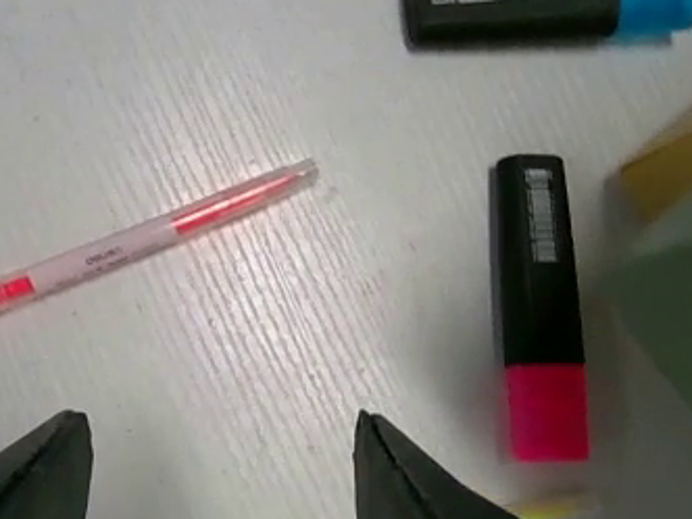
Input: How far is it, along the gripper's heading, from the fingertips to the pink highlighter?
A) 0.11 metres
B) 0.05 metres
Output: A) 0.11 metres
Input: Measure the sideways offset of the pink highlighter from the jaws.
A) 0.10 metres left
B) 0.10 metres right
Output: B) 0.10 metres right
